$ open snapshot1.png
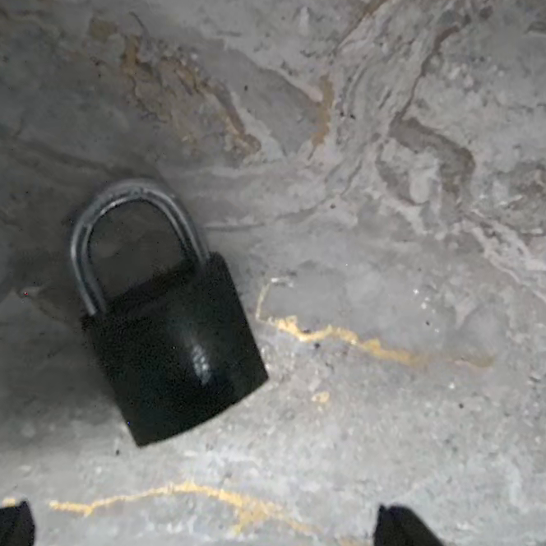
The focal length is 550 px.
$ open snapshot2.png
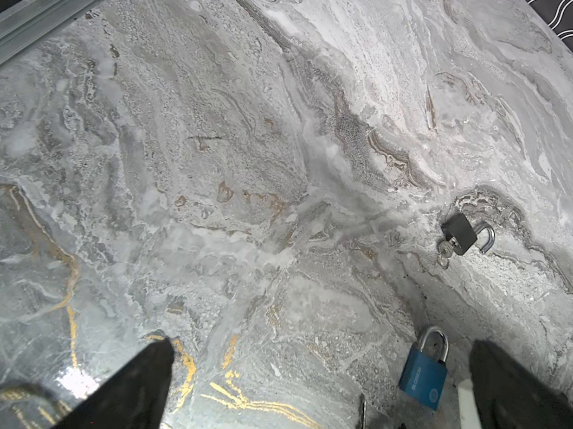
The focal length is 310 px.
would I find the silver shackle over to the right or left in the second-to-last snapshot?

Left

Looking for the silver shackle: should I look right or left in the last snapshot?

Right

